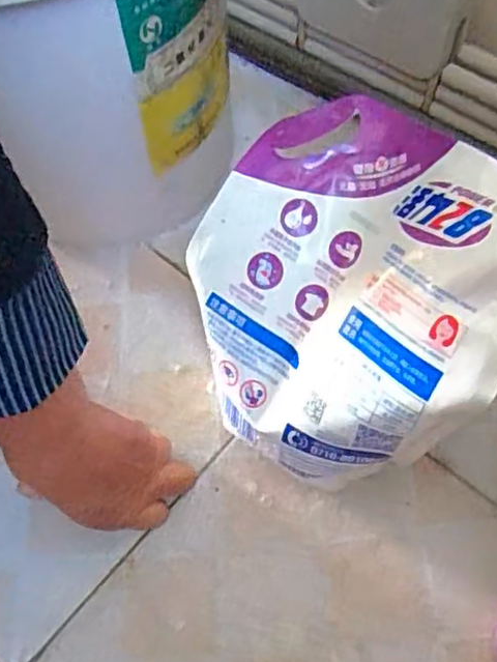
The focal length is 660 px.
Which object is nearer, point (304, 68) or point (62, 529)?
point (62, 529)

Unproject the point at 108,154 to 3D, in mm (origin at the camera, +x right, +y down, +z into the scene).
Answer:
(-101, -126, 489)

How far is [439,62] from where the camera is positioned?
542 millimetres

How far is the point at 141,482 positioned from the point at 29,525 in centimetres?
10.1

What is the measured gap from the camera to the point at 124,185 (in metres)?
0.51

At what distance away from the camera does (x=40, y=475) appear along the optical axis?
1.353 feet

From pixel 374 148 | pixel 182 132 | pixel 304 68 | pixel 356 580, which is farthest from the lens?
pixel 304 68

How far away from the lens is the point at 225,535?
465 millimetres

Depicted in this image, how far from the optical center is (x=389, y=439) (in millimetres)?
394

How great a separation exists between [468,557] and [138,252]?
359mm

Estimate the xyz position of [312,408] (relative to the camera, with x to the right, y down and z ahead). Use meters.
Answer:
(0.040, 0.048, 0.406)

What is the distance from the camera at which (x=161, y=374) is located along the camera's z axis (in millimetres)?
521

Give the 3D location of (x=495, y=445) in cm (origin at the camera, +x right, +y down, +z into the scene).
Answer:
(18.8, 8.8, 48.9)

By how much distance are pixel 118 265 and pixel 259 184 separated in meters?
0.20

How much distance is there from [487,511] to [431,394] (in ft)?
0.51

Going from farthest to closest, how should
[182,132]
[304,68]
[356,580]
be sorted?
[304,68], [182,132], [356,580]

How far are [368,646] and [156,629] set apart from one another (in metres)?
0.14

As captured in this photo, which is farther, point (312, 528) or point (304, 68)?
point (304, 68)

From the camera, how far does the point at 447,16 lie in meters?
0.51

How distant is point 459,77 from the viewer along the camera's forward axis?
21.01 inches

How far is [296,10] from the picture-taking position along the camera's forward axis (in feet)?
1.94

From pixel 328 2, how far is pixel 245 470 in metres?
0.39
